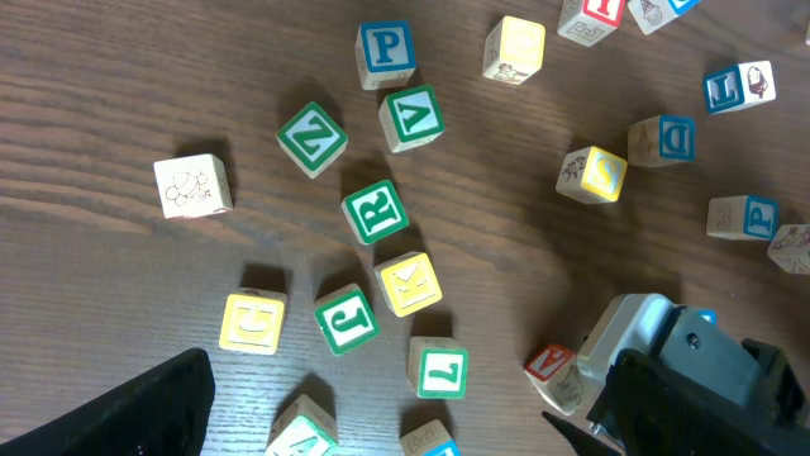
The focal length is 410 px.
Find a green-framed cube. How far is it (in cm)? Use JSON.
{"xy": [313, 139], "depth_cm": 23.3}
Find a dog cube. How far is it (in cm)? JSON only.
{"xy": [190, 176], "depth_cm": 21.8}
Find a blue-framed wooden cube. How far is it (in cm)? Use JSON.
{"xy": [384, 44], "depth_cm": 24.3}
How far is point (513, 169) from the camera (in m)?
0.292
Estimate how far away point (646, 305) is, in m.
0.161
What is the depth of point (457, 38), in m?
0.285
